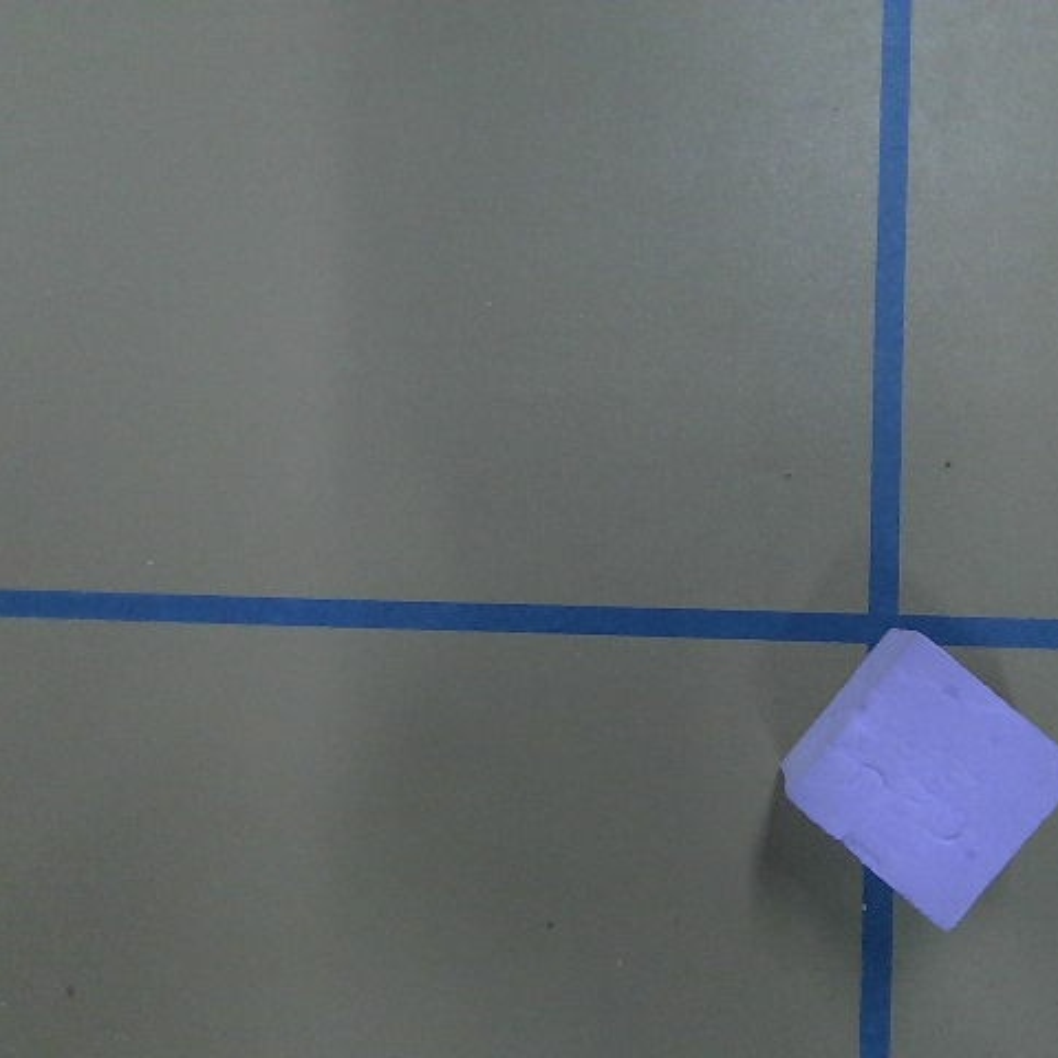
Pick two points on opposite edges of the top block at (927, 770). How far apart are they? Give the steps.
Actual size ≈ 6.0 cm
Edges: (857, 854), (994, 693)
Size in pixels = √((994 − 857)² + (854 − 693)²) = 211 px
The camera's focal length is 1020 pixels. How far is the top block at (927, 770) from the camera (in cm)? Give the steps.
Distance from the camera = focal length × actual size / size in pixels = 1020 × 6.0 / 211 = 29.0 cm
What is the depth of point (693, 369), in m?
0.359
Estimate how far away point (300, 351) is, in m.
0.370
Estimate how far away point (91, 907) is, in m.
0.360
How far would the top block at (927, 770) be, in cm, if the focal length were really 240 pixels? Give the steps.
Distance from the camera = focal length × actual size / size in pixels = 240 × 6.0 / 211 = 6.8 cm
